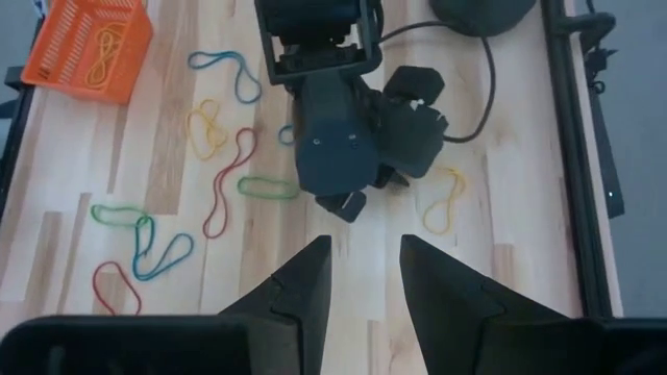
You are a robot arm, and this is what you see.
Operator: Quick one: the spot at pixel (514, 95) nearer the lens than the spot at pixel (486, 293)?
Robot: no
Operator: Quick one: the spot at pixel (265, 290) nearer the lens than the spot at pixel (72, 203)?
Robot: yes
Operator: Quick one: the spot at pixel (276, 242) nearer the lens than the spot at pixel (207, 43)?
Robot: yes
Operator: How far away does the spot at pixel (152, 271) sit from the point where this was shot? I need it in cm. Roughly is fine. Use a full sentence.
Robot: From the lens, the spot at pixel (152, 271) is about 41 centimeters away.
